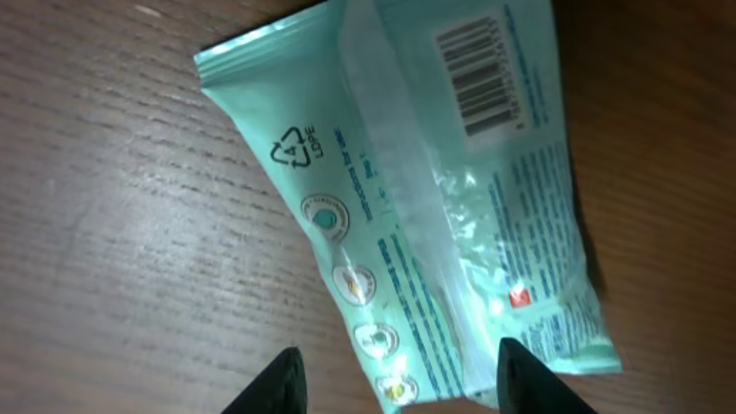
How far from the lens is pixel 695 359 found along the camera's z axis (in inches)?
7.12

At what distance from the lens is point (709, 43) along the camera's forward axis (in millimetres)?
127

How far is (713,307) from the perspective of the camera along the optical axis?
170mm

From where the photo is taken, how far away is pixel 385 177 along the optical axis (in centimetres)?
10.8

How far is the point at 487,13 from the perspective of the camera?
100 mm

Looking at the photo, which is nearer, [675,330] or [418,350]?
[418,350]

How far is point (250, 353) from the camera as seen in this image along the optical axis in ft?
0.509

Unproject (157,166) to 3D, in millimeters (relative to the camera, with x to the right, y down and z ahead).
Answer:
(-56, -11, 126)

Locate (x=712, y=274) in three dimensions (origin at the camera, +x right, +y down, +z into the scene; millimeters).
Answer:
(127, 25, 163)

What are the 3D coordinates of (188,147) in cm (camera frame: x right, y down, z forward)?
(-4.7, -1.6, 12.4)

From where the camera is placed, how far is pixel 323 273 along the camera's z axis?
12.0 centimetres

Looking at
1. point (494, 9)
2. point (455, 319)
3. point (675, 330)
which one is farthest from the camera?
point (675, 330)

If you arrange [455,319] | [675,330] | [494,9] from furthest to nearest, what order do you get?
[675,330] → [455,319] → [494,9]

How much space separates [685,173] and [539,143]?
0.227 feet

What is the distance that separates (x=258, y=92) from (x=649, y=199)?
12.6cm

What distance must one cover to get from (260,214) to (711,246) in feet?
0.508

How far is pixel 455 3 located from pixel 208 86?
0.060 metres

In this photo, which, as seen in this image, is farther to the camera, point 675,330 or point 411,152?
point 675,330

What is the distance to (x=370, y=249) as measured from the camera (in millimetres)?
114

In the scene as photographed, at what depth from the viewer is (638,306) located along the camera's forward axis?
16.5cm

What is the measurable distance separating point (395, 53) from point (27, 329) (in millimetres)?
136

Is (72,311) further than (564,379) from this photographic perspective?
No

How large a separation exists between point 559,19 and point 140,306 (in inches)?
5.74
